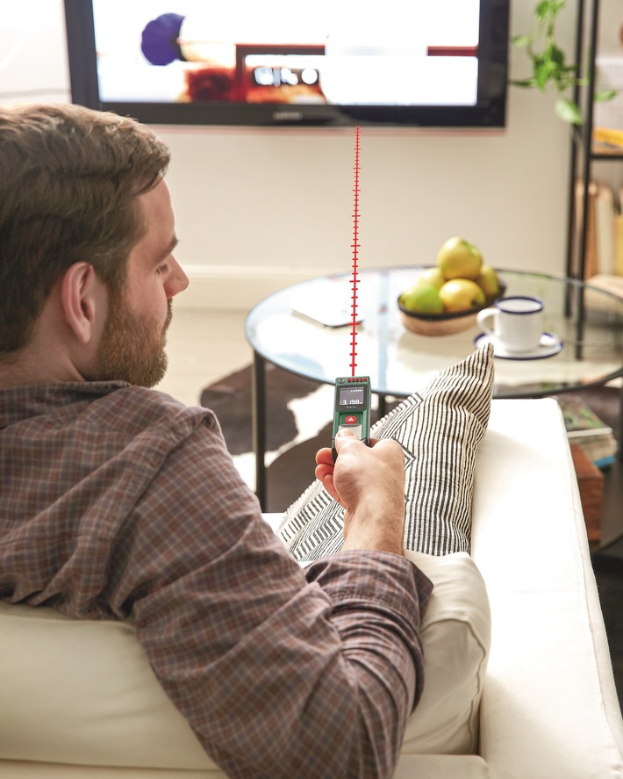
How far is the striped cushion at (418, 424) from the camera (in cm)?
124.3
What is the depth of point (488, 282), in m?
2.492
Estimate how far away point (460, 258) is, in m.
2.447
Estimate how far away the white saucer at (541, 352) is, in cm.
230.1
